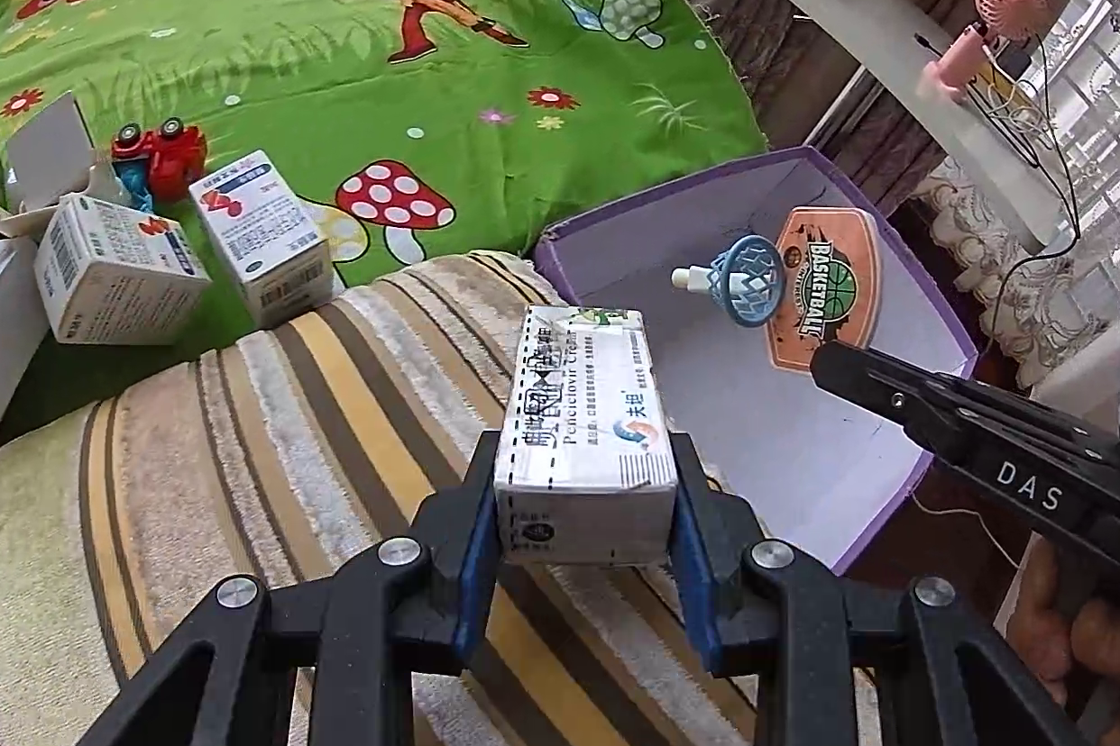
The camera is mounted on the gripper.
1. Which is farther away in this picture, the backboard near (827, 286) or the pink fan near (989, 30)? Answer in a sentence.
It would be the pink fan.
2. What depth does the camera see the red toy car near (164, 156) at? Give it in m. Answer in a sentence.
I'd say 0.214m.
3. Say which is more distant from the camera: the white shelf near (845, 12) or the green cartoon cloth near (322, 39). Answer in a sentence.
My answer is the white shelf.
4. Width across the white medicine carton near (585, 445), please. Give it in m. Tell me briefly.
Best guess: 0.033m.
5. ok so the white medicine carton near (585, 445) and the purple box near (935, 327), which one is further away from the camera in this shot
Answer in a sentence.
The purple box sits farther back.
